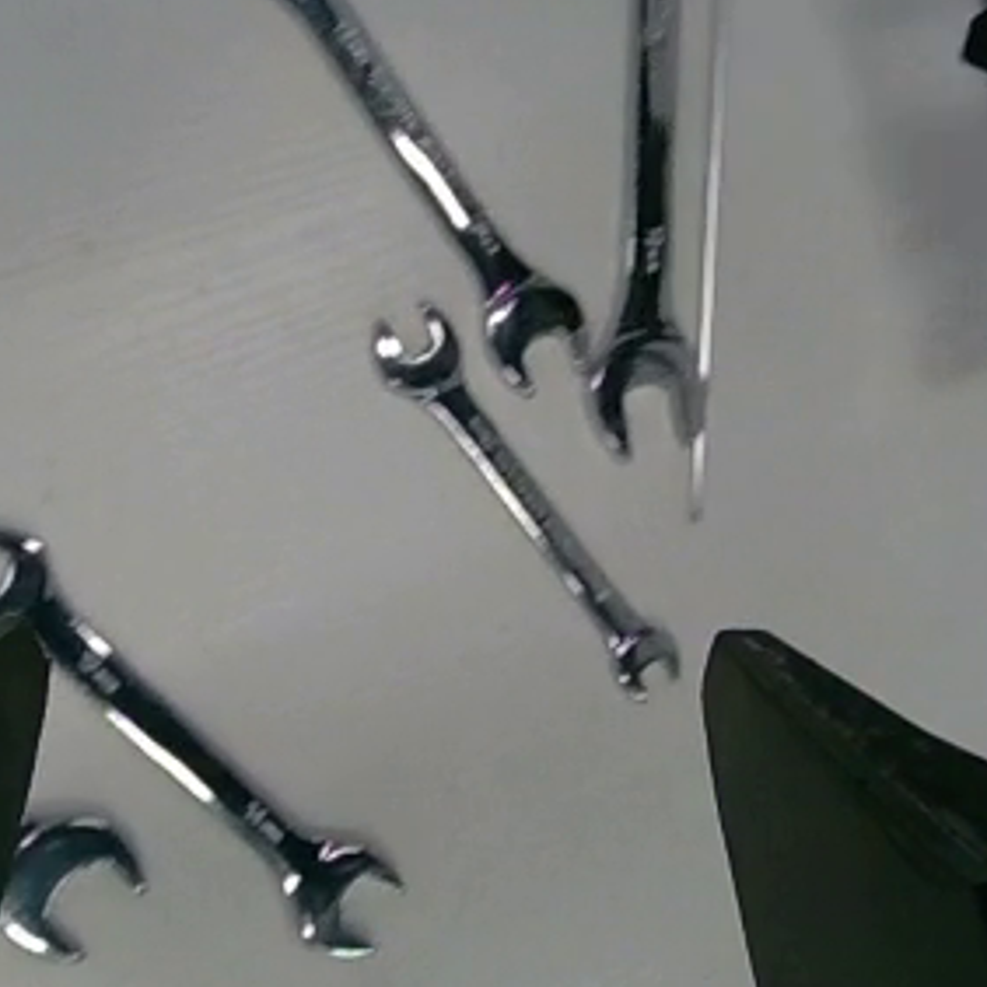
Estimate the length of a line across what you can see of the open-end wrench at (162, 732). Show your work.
True size ≈ 12.0 cm
Endpoints: (2, 583), (340, 897)
Size in pixels = √((340 − 2)² + (897 − 583)²) = 461 px
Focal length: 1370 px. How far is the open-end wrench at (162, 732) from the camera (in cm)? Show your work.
Depth = focal length × true size / size in pixels = 1370 × 12.0 / 461 = 35.7 cm
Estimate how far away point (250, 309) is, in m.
0.346
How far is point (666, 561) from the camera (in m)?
0.399
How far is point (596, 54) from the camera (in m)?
0.388
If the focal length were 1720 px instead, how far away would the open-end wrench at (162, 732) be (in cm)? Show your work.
Depth = focal length × true size / size in pixels = 1720 × 12.0 / 461 = 44.8 cm
